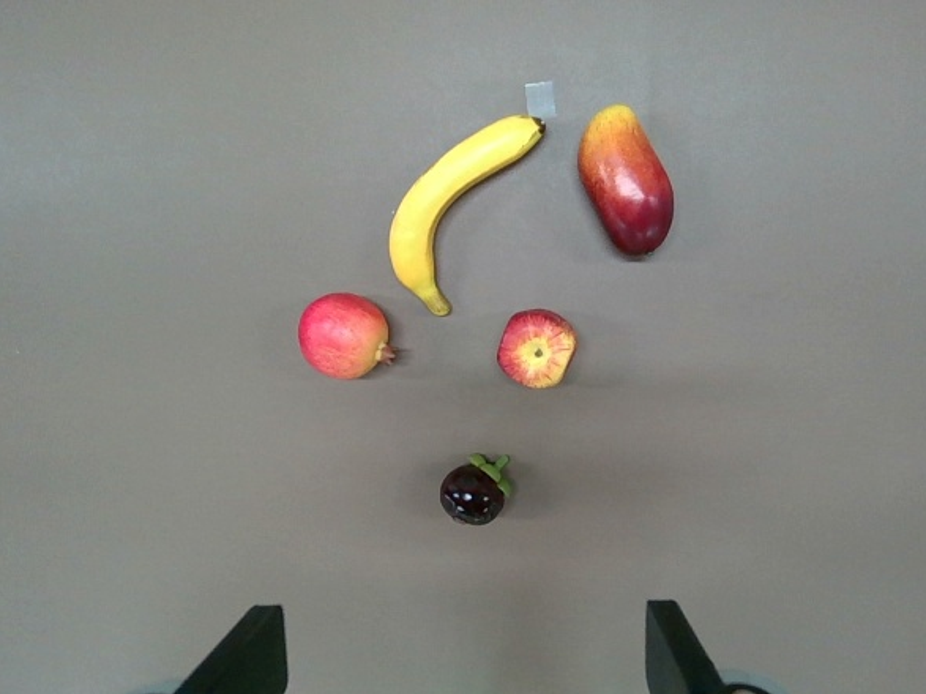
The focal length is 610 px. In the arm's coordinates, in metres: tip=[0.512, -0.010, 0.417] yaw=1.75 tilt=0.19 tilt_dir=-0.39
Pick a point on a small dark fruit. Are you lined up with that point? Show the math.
Small dark fruit: at (477, 488)
Where the gripper would land: (540, 352)
Gap right in the image ≈ -0.059 m
Gap up in the image ≈ -0.129 m
Image right, in the arm's axes = (cos(yaw), sin(yaw)) = (cos(1.75), sin(1.75)) = (-0.178, 0.984)
Image up, in the arm's axes = (-sin(yaw), cos(yaw)) = (-0.984, -0.178)
Move = gap right × image right + gap up × image up = -0.059 × (-0.178, 0.984) + (-0.129) × (-0.984, -0.178) = (0.137, -0.035) m
Target = tip + move = (0.512, -0.010) + (0.137, -0.035) = (0.649, -0.045) m
Length of the move = √(0.137² + (-0.035)²) = 0.141 m
Lined up (within 0.02 m)? 0.141 ≥ 0.02, so no
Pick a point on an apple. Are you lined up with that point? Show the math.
Apple: at (537, 347)
Where the gripper would land: (540, 352)
Gap right in the image ≈ -0.002 m
Gap up in the image ≈ 0.004 m
Image right, in the arm's axes = (cos(yaw), sin(yaw)) = (cos(1.75), sin(1.75)) = (-0.178, 0.984)
Image up, in the arm's axes = (-sin(yaw), cos(yaw)) = (-0.984, -0.178)
Move = gap right × image right + gap up × image up = -0.002 × (-0.178, 0.984) + 0.004 × (-0.984, -0.178) = (-0.004, -0.003) m
Target = tip + move = (0.512, -0.010) + (-0.004, -0.003) = (0.508, -0.013) m
Length of the move = √((-0.004)² + (-0.003)²) = 0.005 m
Lined up (within 0.02 m)? 0.005 < 0.02, so yes
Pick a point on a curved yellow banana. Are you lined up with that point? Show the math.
Curved yellow banana: at (497, 145)
Where the gripper would land: (540, 352)
Gap right in the image ≈ -0.036 m
Gap up in the image ≈ 0.168 m
Image right, in the arm's axes = (cos(yaw), sin(yaw)) = (cos(1.75), sin(1.75)) = (-0.178, 0.984)
Image up, in the arm's axes = (-sin(yaw), cos(yaw)) = (-0.984, -0.178)
Move = gap right × image right + gap up × image up = -0.036 × (-0.178, 0.984) + 0.168 × (-0.984, -0.178) = (-0.159, -0.065) m
Target = tip + move = (0.512, -0.010) + (-0.159, -0.065) = (0.353, -0.075) m
Length of the move = √((-0.159)² + (-0.065)²) = 0.172 m
Lined up (within 0.02 m)? 0.172 ≥ 0.02, so no
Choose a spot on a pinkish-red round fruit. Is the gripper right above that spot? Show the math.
Pinkish-red round fruit: at (343, 330)
Where the gripper would land: (540, 352)
Gap right in the image ≈ -0.167 m
Gap up in the image ≈ 0.020 m
Image right, in the arm's axes = (cos(yaw), sin(yaw)) = (cos(1.75), sin(1.75)) = (-0.178, 0.984)
Image up, in the arm's axes = (-sin(yaw), cos(yaw)) = (-0.984, -0.178)
Move = gap right × image right + gap up × image up = -0.167 × (-0.178, 0.984) + 0.020 × (-0.984, -0.178) = (0.010, -0.168) m
Target = tip + move = (0.512, -0.010) + (0.010, -0.168) = (0.522, -0.178) m
Length of the move = √(0.010² + (-0.168)²) = 0.168 m
Lined up (within 0.02 m)? 0.168 ≥ 0.02, so no
